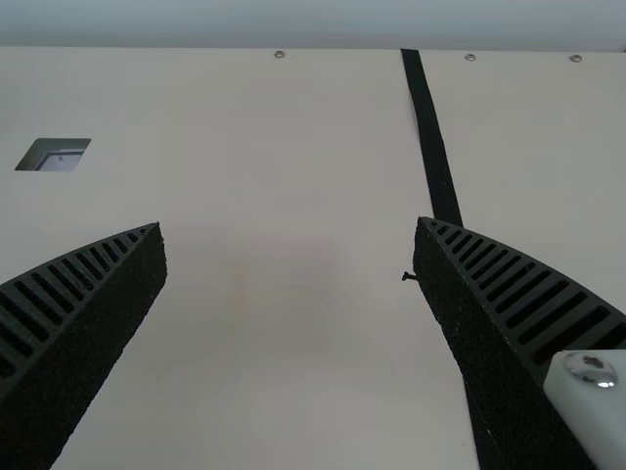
Estimate the real-world distance between the point at <396, 224> and the point at <296, 224>. About 8.9 cm.
Estimate the real-world distance between the point at <473, 243> and the point at <201, 227>. About 28.2 cm.
Estimate the real-world distance between the point at <311, 233> and the point at <109, 82>. About 35.1 cm.
The point at <396, 224> or the point at <290, 147>: which one is nearer the camera? The point at <396, 224>.
